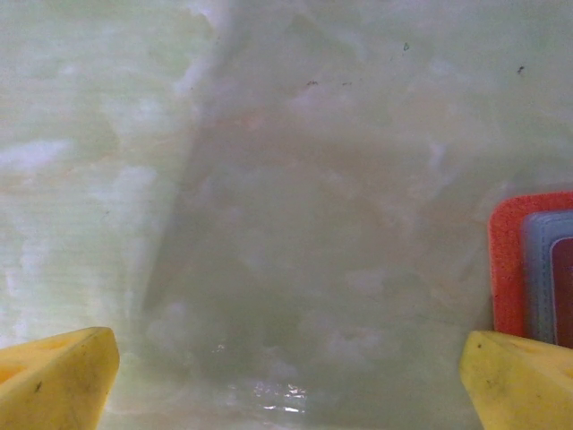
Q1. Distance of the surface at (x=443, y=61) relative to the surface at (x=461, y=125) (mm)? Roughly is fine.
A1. 17 mm

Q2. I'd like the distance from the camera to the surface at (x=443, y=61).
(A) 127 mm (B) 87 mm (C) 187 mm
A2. (B) 87 mm

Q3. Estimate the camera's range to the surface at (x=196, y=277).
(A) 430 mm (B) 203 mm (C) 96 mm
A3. (C) 96 mm

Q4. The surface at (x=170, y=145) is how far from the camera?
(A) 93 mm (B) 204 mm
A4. (A) 93 mm

